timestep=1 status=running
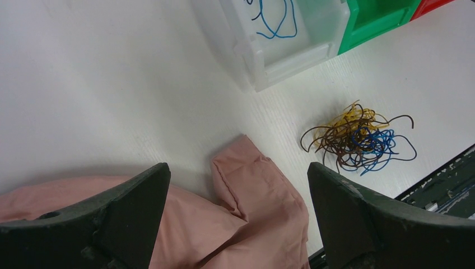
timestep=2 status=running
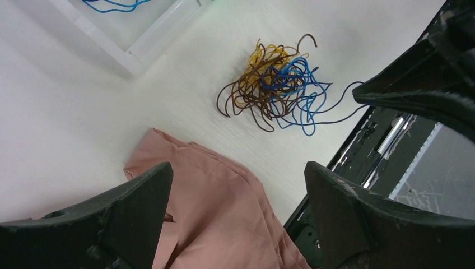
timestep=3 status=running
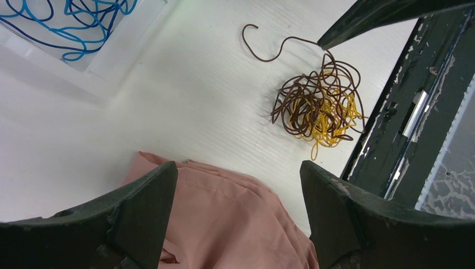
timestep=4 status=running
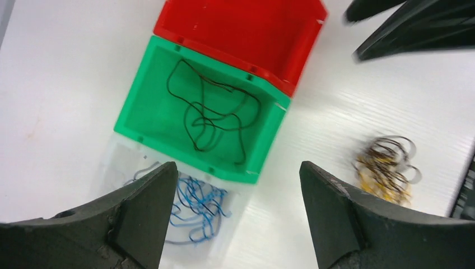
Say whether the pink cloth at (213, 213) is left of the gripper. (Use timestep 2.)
Yes
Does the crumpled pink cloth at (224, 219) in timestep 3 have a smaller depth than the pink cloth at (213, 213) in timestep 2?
Yes
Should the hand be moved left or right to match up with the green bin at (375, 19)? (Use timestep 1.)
Right
